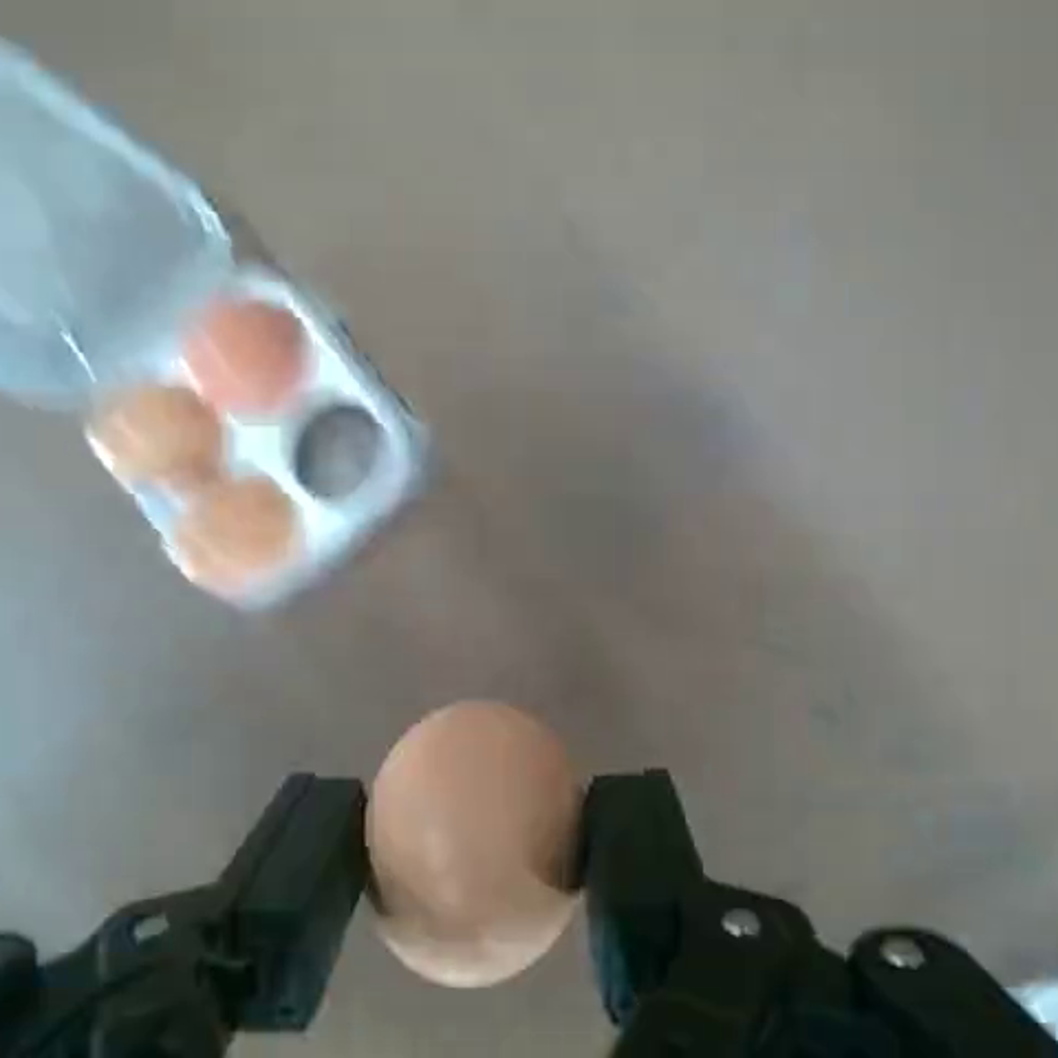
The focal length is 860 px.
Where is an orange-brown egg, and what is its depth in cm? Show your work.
Pixel: (234, 534)
Opposite edges: (183, 569), (285, 496)
Span in pixels = sqrt((285 - 183)^2 + (569 - 496)^2) = 125 px
Actual span: about 4.9 cm
Depth = focal length * actual span / span in pixels = 860 * 4.9 / 125 = 33.7 cm
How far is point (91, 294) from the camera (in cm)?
32.1
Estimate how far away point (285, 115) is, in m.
0.332
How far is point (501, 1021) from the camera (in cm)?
38.3
